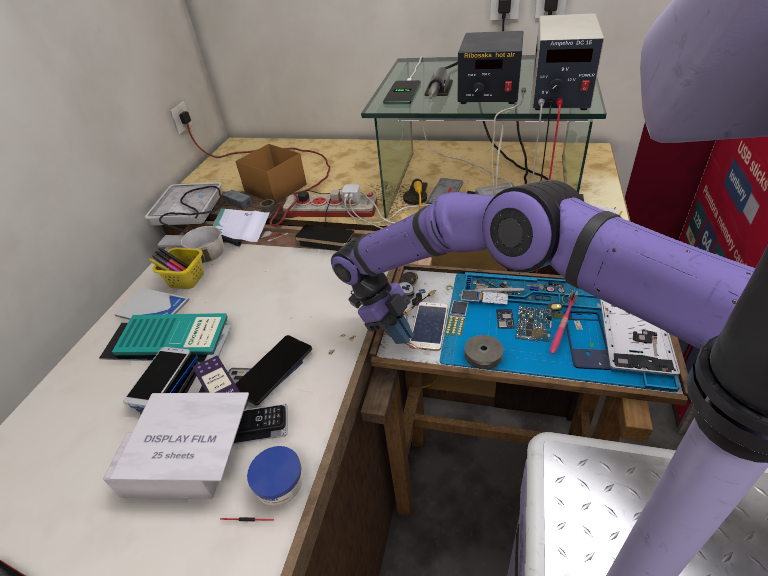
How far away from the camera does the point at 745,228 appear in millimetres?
1305

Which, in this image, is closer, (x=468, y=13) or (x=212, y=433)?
(x=212, y=433)

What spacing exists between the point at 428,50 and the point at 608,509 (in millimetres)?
1441

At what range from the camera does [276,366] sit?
1.02 meters

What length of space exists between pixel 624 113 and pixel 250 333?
4.404 feet

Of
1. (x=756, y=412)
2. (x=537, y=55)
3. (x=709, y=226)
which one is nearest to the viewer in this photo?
(x=756, y=412)

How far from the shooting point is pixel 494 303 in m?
1.12

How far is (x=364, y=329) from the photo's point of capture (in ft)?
3.59

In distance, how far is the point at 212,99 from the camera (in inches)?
72.47

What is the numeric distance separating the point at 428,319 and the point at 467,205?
458 millimetres

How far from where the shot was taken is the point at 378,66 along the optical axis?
1.64 metres

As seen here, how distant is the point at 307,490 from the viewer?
0.82 meters

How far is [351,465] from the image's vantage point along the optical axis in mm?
1004

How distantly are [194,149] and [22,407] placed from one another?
1.06 metres

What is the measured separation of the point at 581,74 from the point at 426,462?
1.25 m

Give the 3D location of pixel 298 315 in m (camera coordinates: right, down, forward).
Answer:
(-0.202, 0.065, 1.149)

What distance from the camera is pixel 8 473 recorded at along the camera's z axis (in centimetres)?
89.6

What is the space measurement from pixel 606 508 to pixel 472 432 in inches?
32.06

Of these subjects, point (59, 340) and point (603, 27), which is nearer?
point (59, 340)

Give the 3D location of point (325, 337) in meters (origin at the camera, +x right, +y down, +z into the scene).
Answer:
(-0.131, 0.111, 1.087)

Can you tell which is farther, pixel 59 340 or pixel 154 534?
pixel 59 340

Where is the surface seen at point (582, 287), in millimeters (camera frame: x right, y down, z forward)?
(235, -1, 574)

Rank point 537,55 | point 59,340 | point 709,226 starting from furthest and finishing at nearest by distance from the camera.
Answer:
point 709,226, point 59,340, point 537,55
